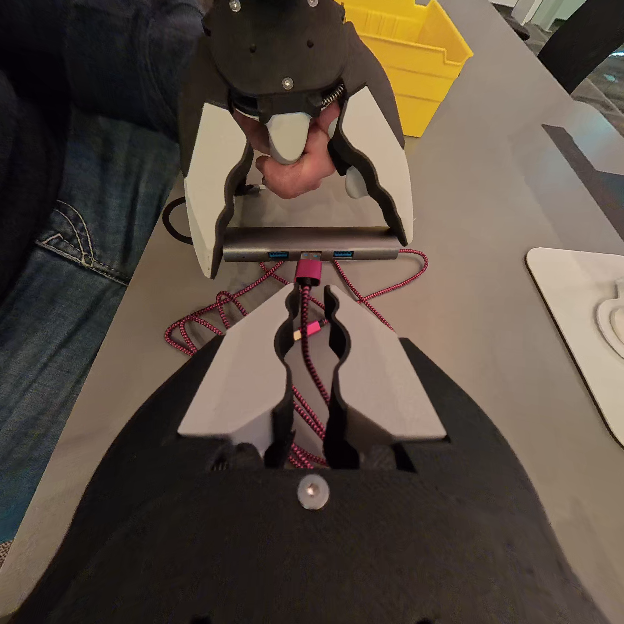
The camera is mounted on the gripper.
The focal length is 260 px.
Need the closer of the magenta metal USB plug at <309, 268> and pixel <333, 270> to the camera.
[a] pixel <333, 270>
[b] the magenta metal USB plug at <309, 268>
[b] the magenta metal USB plug at <309, 268>
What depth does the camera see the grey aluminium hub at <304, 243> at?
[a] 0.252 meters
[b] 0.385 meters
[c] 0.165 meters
[c] 0.165 meters
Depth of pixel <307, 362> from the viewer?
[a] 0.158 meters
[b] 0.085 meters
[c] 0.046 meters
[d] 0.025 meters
[a] 0.158 meters
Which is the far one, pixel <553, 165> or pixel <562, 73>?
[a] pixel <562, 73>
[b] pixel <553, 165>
[a] pixel <562, 73>
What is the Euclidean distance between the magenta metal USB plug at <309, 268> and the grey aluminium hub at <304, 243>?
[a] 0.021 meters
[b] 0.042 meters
[a] 0.021 meters
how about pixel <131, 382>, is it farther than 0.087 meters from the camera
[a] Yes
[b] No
[a] Yes
